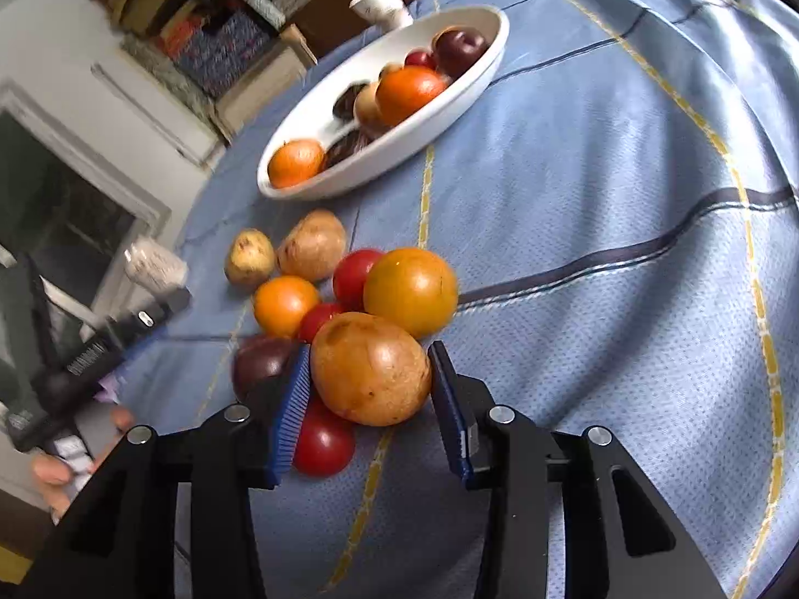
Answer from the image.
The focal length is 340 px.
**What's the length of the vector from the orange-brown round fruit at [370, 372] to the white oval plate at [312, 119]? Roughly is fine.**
0.32 m

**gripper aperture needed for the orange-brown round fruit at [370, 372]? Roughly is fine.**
0.04 m

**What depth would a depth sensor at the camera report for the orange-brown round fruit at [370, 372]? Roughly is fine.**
0.10 m

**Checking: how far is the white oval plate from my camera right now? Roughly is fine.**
0.35 m

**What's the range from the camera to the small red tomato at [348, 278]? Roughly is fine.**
0.16 m

